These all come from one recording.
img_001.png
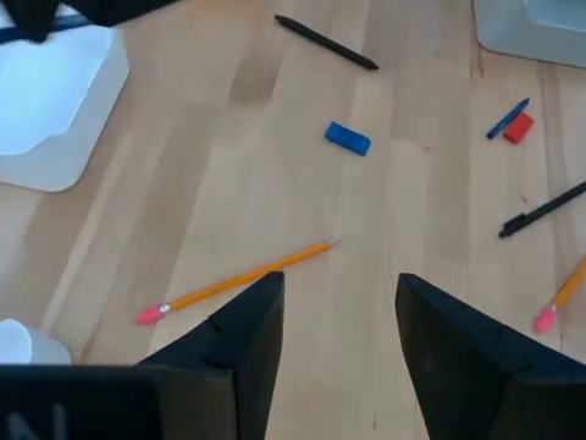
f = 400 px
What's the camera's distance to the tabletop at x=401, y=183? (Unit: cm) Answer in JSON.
{"answer_cm": 42.5}
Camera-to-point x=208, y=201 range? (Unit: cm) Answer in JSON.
{"answer_cm": 39.9}
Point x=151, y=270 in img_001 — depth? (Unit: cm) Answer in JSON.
{"answer_cm": 36.7}
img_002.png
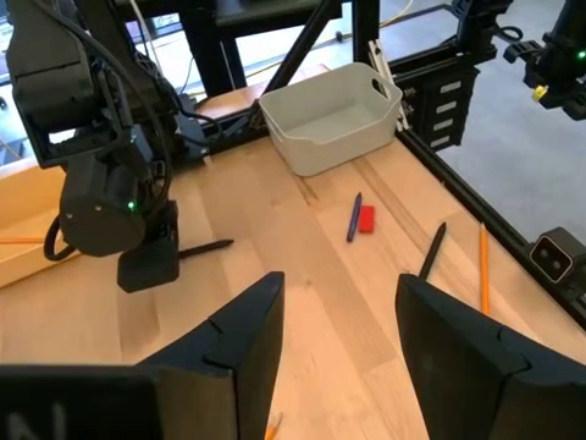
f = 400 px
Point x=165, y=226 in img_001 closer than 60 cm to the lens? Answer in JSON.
{"answer": true}
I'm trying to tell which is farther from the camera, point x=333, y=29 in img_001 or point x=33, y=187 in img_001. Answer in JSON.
{"answer": "point x=333, y=29 in img_001"}
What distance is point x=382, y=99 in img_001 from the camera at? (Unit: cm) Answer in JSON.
{"answer_cm": 46.7}
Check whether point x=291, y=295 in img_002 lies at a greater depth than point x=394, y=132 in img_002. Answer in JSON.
{"answer": false}
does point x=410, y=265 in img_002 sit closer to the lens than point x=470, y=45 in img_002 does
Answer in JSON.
{"answer": true}
